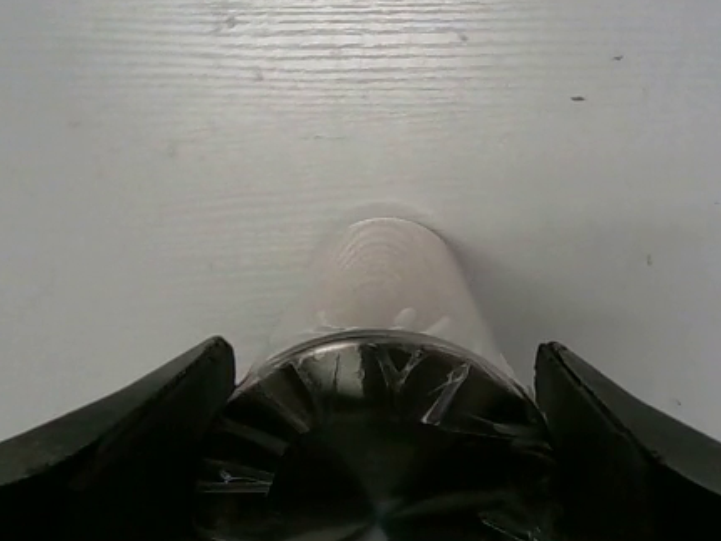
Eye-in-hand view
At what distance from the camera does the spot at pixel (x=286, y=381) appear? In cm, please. about 11.2 centimetres
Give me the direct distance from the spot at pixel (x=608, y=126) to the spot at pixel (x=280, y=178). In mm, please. about 133 millimetres
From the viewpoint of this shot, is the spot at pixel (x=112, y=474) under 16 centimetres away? yes
